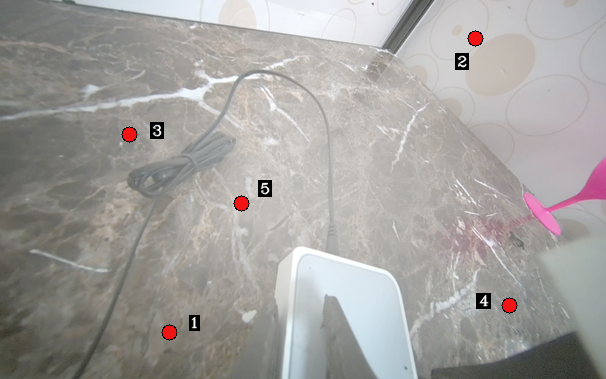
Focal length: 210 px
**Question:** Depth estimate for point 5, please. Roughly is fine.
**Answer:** 0.13 meters

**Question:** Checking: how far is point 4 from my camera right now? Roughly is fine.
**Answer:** 0.20 meters

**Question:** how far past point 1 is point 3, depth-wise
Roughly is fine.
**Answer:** 0.04 meters

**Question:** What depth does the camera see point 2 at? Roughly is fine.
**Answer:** 0.45 meters

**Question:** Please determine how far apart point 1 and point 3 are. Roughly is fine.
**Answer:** 0.10 meters

